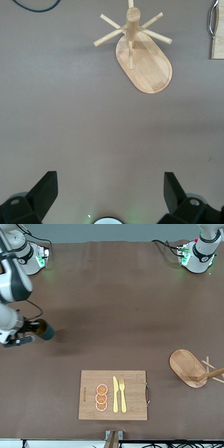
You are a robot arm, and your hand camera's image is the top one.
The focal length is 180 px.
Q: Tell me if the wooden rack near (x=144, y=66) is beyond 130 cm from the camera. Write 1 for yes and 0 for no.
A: 0
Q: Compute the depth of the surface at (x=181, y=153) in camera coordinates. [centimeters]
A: It's 65.0 cm away.
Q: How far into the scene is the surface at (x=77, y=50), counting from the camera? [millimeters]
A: That's 612 mm.
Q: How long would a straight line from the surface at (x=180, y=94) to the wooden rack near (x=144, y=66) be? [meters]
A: Just about 0.159 m.
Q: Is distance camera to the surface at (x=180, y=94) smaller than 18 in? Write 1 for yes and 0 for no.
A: 0
